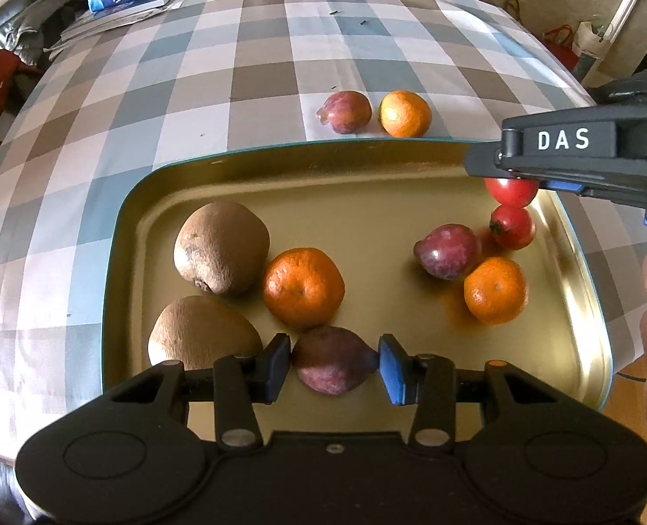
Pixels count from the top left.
The estimated depth of the surface at (70, 294) from the camera is 18.3 cm.
Given the surface at (116, 244) and the surface at (260, 127), the farther one from the lens is the surface at (260, 127).
Along the optical axis, the surface at (186, 97) is offset behind the surface at (528, 363) by 8.9 cm.
In the real scene, the surface at (70, 294) and the surface at (186, 97) are separated by 20.4 cm, point to point.
The direct distance between the surface at (528, 363) and the surface at (82, 292) works out to 30.7 cm.
The estimated depth of the surface at (113, 49) from the camera is 32.3 cm.
The z-distance from the camera to the surface at (82, 292) is 18.4 cm.
